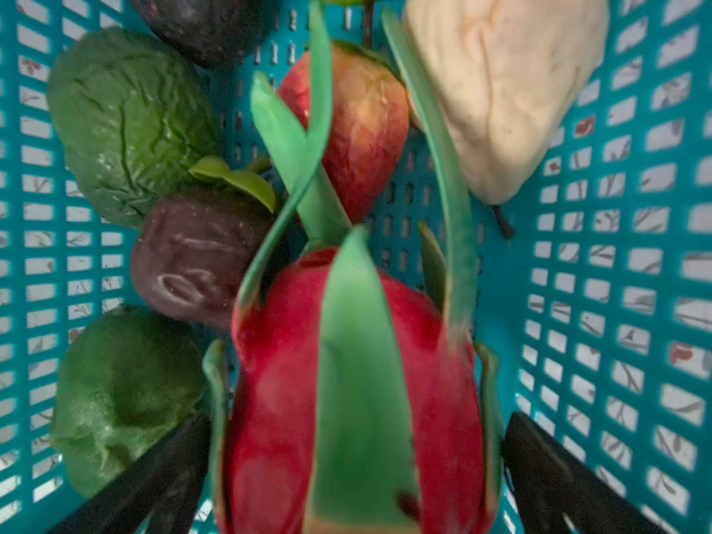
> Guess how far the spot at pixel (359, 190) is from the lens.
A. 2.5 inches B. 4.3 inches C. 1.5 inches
B
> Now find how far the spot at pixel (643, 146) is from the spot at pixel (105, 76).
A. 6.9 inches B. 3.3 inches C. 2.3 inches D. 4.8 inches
A
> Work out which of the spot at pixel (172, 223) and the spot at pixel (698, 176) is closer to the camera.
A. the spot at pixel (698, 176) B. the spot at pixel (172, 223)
A
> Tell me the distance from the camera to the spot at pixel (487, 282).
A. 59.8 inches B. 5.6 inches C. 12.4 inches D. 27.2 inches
B
